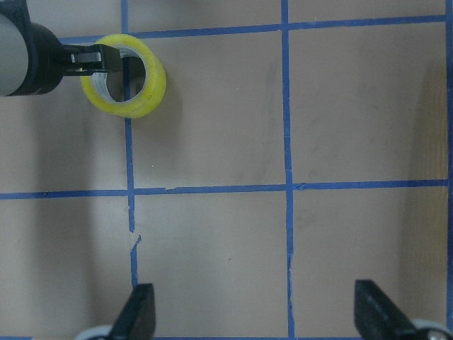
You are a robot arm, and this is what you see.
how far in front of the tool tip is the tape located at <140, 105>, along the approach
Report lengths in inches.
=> 12.1in
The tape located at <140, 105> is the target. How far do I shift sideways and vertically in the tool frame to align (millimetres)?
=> left: 135mm, then up: 117mm
